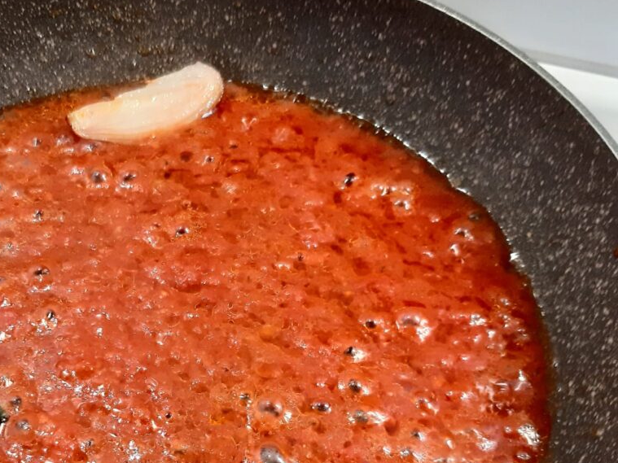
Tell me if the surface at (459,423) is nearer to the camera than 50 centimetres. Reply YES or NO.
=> YES.
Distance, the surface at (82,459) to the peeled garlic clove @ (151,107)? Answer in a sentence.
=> The real-world distance between the surface at (82,459) and the peeled garlic clove @ (151,107) is approximately 10.9 centimetres.
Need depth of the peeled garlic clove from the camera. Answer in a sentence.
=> The peeled garlic clove is at a depth of 35.0 centimetres.
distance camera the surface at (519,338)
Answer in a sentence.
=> From the lens, the surface at (519,338) is about 31.9 centimetres away.
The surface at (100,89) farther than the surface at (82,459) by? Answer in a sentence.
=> The depth gap between the surface at (82,459) and the farther surface at (100,89) is 6.9 centimetres.
